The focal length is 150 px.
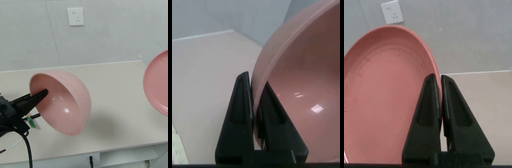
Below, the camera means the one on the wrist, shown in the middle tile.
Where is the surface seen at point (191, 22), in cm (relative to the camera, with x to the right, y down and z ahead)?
(-28.2, -26.9, 63.6)

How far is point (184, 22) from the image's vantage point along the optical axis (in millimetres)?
606

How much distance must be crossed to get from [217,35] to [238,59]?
229 millimetres

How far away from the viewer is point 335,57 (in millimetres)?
153

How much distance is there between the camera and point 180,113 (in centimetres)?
34.3

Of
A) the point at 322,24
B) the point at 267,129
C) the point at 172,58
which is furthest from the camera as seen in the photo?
the point at 172,58

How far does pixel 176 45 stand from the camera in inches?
23.29

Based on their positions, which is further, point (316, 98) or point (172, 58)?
point (172, 58)

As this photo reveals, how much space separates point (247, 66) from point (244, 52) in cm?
13.1

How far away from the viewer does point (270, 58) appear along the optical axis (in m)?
0.085

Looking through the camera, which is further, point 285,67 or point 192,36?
point 192,36

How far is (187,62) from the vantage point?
1.708ft

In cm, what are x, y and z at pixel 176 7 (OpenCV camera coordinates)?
(-30.1, -28.9, 54.3)

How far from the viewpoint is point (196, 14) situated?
63.8cm

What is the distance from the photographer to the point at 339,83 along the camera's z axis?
6.47 inches

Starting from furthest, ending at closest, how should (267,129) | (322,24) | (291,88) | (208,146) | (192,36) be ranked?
(192,36)
(208,146)
(291,88)
(322,24)
(267,129)

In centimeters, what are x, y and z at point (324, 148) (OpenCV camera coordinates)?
(6.3, 6.0, 14.7)

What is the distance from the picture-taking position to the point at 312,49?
0.471ft

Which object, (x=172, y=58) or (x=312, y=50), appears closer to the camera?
(x=312, y=50)

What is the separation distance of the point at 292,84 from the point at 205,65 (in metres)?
0.449

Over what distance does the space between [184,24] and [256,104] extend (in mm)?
662

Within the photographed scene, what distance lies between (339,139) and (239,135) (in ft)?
0.404

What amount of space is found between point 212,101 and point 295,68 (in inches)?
12.12
